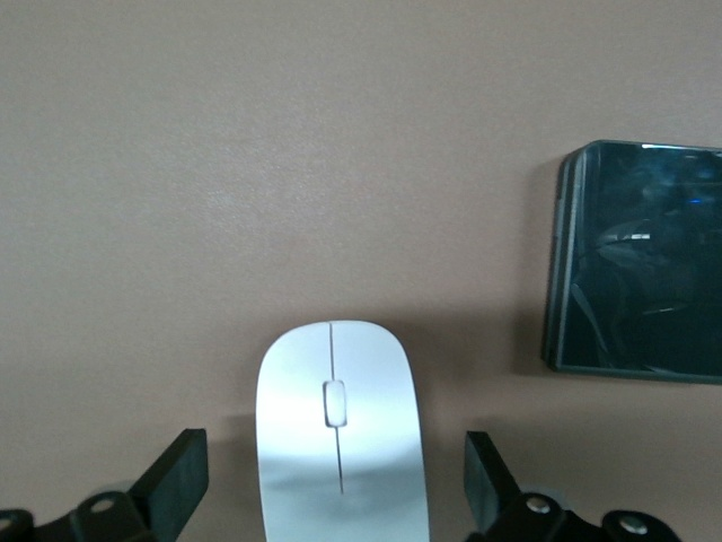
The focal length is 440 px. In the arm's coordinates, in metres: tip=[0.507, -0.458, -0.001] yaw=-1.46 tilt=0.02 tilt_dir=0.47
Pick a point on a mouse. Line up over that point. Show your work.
Mouse: pixel (336, 411)
Spot straight below the gripper: (337, 441)
Error right in the image ~ 0.001 m
Error up in the image ~ 0.019 m
Image right, in the arm's axes = (cos(yaw), sin(yaw)) = (cos(-1.46), sin(-1.46)) = (0.111, -0.994)
Image up, in the arm's axes = (-sin(yaw), cos(yaw)) = (0.994, 0.111)
Move = error right * image right + error up * image up = 0.001 * (0.111, -0.994) + 0.019 * (0.994, 0.111) = (0.019, 0.001) m
Goal = tip + move = (0.507, -0.458) + (0.019, 0.001) = (0.526, -0.457) m
Distance to move = sqrt(0.019**2 + 0.001**2) = 0.019 m
Lined up already (within 0.02 m)? 0.019 < 0.02, so yes
